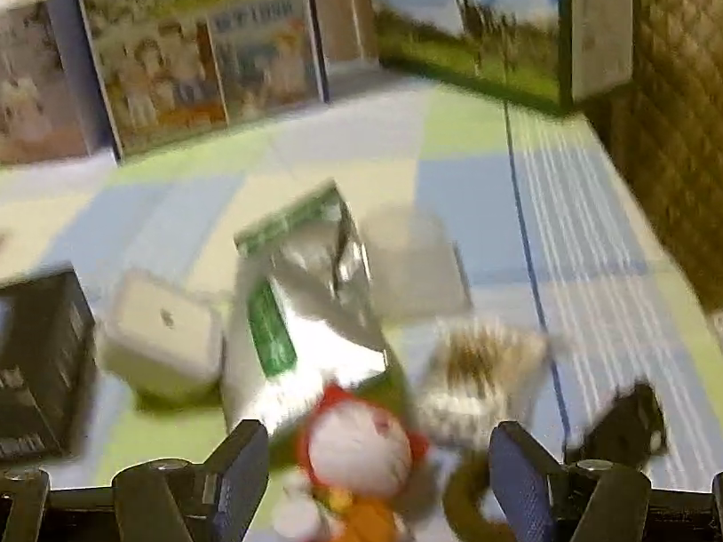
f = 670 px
> Imagine a barrier running down the right edge of the frame. Which would be nearer to it sideways, the black clip or the snack packet at column 479, row 364?
The black clip.
> Reading the scene right to left like a line of text, which comes first, the snack packet at column 479, row 364 or the black clip?
The black clip.
